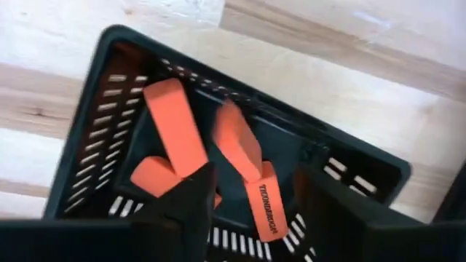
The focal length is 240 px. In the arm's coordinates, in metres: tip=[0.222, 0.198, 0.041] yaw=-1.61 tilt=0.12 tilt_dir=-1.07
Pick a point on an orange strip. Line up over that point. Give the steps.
Orange strip: pixel (235, 139)
Spot straight below the gripper: (247, 150)
Error right in the image ≈ -0.007 m
Error up in the image ≈ 0.009 m
Image right, in the arm's axes = (cos(yaw), sin(yaw)) = (cos(-1.61), sin(-1.61)) = (-0.039, -0.999)
Image up, in the arm's axes = (-sin(yaw), cos(yaw)) = (0.999, -0.039)
Move = error right * image right + error up * image up = -0.007 * (-0.039, -0.999) + 0.009 * (0.999, -0.039) = (0.009, 0.007) m
New position = tip + move = (0.222, 0.198) + (0.009, 0.007) = (0.231, 0.205) m
Length of the move = sqrt(0.009^2 + 0.007^2) = 0.011 m
Lined up before the move (within 0.02 m)? 0.011 < 0.02, so yes
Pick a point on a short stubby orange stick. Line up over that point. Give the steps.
Short stubby orange stick: pixel (165, 97)
Spot straight below the gripper: (247, 150)
Error right in the image ≈ -0.045 m
Error up in the image ≈ 0.029 m
Image right, in the arm's axes = (cos(yaw), sin(yaw)) = (cos(-1.61), sin(-1.61)) = (-0.039, -0.999)
Image up, in the arm's axes = (-sin(yaw), cos(yaw)) = (0.999, -0.039)
Move = error right * image right + error up * image up = -0.045 * (-0.039, -0.999) + 0.029 * (0.999, -0.039) = (0.031, 0.044) m
New position = tip + move = (0.222, 0.198) + (0.031, 0.044) = (0.253, 0.242) m
Length of the move = sqrt(0.031^2 + 0.044^2) = 0.054 m
Lined up before the move (within 0.02 m)? 0.054 >= 0.02, so no
